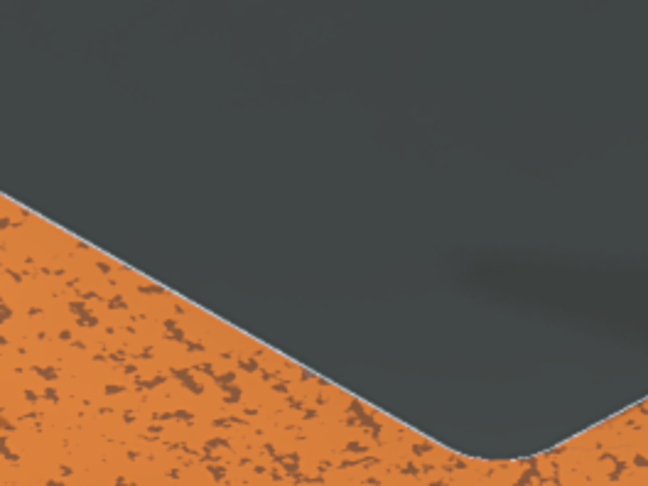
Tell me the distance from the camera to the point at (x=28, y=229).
Approx. 0.17 m
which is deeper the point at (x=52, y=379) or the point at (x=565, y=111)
The point at (x=52, y=379)
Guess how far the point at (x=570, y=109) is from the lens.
Approx. 0.15 m
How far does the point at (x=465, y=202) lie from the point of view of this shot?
Approx. 0.16 m
